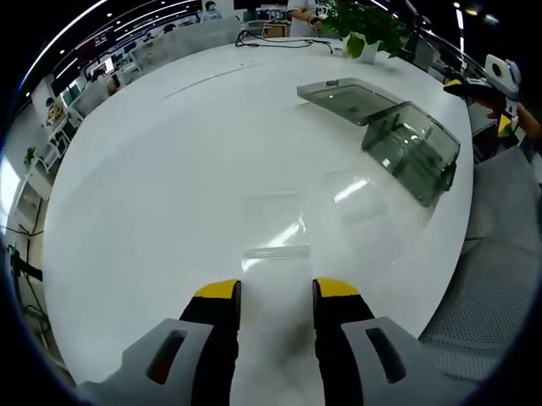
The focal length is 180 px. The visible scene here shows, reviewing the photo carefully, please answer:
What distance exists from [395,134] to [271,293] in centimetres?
27.2

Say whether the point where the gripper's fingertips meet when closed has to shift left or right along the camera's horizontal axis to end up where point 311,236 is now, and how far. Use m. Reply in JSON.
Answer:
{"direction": "right", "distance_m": 0.026}

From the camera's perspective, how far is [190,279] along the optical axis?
12.2cm

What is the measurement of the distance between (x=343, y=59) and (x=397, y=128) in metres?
0.472

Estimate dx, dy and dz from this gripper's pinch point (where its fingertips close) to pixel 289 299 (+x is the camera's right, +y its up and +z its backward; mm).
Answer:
(7, -12, -1)

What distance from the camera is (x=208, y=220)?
0.149 m

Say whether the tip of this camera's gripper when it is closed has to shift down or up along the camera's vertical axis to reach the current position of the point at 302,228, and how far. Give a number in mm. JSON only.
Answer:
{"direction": "up", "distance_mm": 37}

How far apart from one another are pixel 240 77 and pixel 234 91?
87 mm

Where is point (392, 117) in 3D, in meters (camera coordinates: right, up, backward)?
(0.175, 0.126, -0.202)

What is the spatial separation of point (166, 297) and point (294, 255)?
0.373ft

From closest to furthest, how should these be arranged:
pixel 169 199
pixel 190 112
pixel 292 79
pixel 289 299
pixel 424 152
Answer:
pixel 289 299, pixel 169 199, pixel 424 152, pixel 190 112, pixel 292 79

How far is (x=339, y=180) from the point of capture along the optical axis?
170mm

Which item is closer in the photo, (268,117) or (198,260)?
(198,260)

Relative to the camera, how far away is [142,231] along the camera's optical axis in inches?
5.58

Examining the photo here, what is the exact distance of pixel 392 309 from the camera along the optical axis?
0.342ft

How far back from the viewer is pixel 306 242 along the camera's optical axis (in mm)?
139

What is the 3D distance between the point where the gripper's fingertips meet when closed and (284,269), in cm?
1.5

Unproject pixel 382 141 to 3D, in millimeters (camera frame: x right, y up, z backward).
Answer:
(148, 84, -204)

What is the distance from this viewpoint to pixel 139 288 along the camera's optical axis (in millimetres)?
113

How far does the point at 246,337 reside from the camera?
0.331 ft

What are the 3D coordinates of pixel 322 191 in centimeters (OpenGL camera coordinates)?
(4.4, 1.0, -16.3)

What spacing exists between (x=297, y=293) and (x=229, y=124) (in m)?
0.214

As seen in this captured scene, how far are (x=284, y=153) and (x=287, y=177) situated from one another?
0.110 ft

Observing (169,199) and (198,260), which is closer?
(198,260)

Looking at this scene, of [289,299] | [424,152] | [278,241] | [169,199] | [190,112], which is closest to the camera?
[289,299]

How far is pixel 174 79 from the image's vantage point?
38.6 centimetres

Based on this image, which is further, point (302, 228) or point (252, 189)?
point (252, 189)
